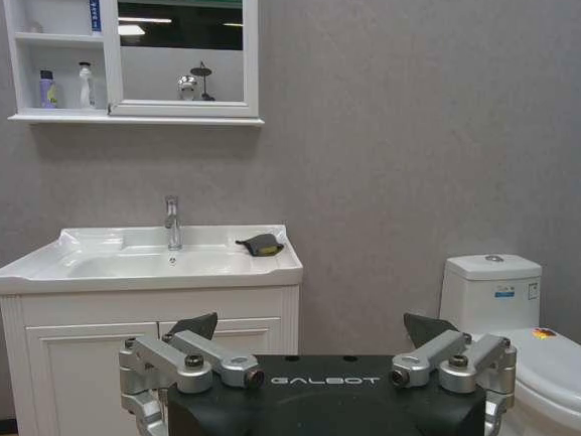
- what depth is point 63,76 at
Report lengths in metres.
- Around 1.30 m
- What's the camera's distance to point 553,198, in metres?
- Around 1.60 m
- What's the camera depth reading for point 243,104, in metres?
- Around 1.29 m
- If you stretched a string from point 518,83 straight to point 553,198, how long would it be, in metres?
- Around 0.50 m
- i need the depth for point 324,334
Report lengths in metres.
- Around 1.59 m
